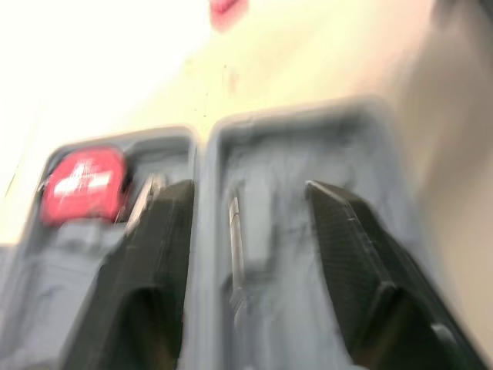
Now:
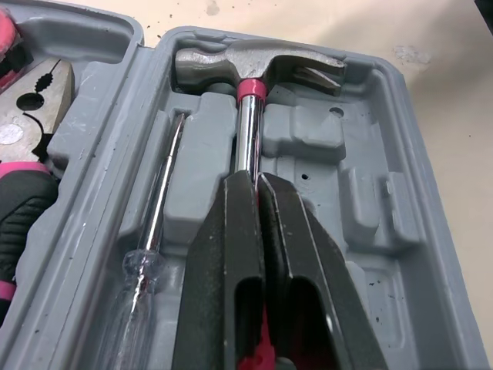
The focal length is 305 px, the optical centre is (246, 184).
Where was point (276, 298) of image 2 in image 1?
on the gripper
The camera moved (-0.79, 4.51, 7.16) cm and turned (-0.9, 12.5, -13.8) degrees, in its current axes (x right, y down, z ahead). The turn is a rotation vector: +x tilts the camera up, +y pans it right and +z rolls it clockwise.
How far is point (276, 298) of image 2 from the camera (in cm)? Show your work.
Same point in image 1: it moves with the camera, so can't triangulate
Depth ≈ 6.1 cm
